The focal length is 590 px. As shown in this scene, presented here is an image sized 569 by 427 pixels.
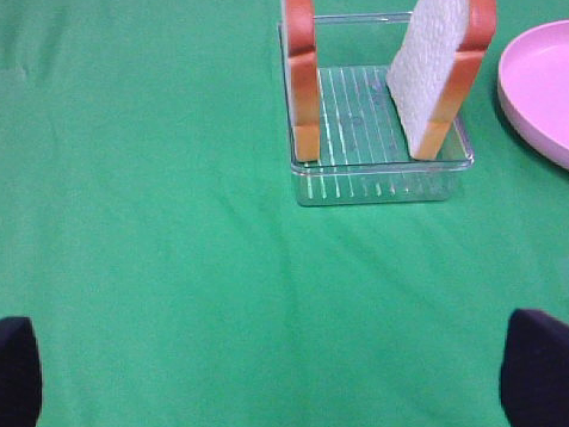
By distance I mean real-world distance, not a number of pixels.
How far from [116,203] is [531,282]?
314 millimetres

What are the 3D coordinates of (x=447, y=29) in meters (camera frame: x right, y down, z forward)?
(0.119, -0.135, 0.432)

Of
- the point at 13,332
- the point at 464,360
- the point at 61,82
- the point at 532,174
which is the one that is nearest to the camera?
the point at 13,332

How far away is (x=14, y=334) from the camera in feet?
0.355

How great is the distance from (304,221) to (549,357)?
350 millimetres

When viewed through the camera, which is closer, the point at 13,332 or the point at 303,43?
the point at 13,332

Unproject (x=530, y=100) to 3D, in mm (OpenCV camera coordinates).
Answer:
(218, -100, 529)

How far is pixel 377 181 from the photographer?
1.468ft

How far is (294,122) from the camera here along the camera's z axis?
46.2 centimetres

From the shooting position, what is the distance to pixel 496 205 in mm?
466

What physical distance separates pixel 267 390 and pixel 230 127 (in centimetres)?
24.1

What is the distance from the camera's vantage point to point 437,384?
0.375 m

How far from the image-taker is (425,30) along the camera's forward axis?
1.538 feet

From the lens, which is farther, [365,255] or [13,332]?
[365,255]

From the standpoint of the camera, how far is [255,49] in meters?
0.589

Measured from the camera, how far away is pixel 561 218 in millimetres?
459

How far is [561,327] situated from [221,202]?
1.211ft

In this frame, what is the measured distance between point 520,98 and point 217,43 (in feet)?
0.963

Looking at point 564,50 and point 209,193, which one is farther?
point 564,50

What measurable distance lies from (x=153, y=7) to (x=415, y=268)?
40.9cm

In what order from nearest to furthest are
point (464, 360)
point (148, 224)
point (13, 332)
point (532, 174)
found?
point (13, 332), point (464, 360), point (148, 224), point (532, 174)

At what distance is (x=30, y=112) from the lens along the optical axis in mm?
526

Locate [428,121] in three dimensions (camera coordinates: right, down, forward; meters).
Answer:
(0.112, -0.072, 0.459)
